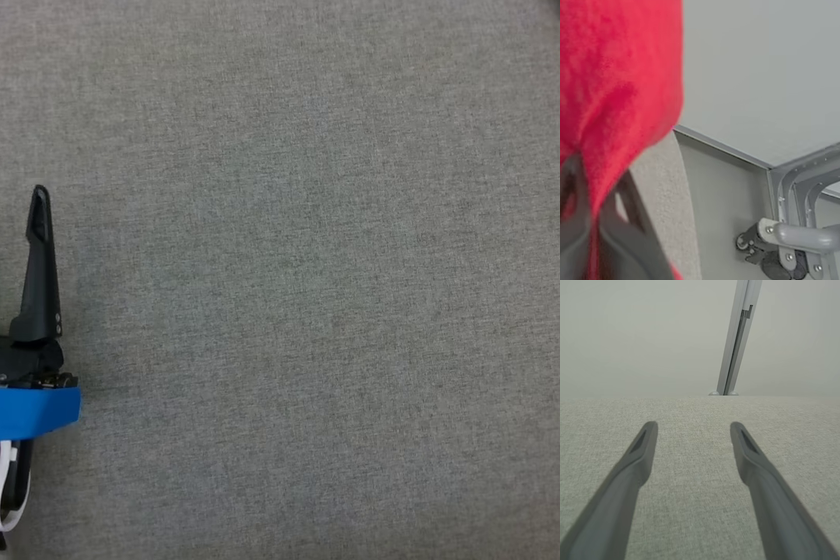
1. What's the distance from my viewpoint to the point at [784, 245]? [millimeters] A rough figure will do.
Its depth is about 823 mm.
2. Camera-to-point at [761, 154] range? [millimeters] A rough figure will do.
About 893 mm from the camera.
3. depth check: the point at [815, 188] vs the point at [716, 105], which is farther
the point at [815, 188]
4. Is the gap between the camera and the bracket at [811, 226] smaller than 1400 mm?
yep
